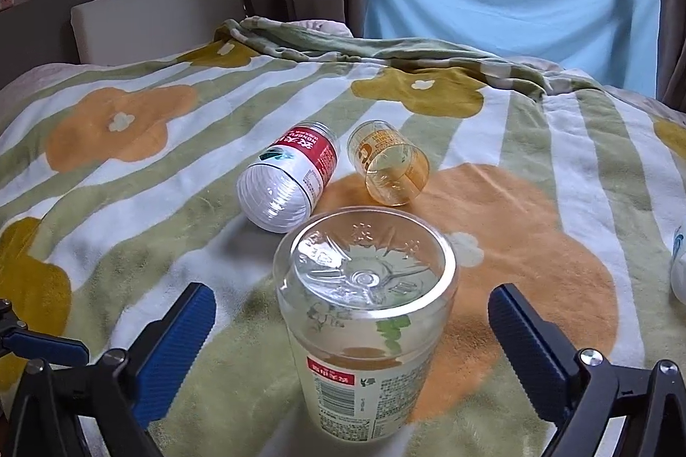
**Seen from the wrist camera, is moving the cup at <391, 165> toward the small white bottle at <279, 189> a move to the right or to the left?
(A) left
(B) right**
A

**With the gripper camera view in mind, would the cup at <391, 165> be narrower than 0.023 metres?
(A) No
(B) Yes**
A

**Based on the image, is the small white bottle at <279, 189> less than 0.03 metres across?
(A) Yes
(B) No**
B

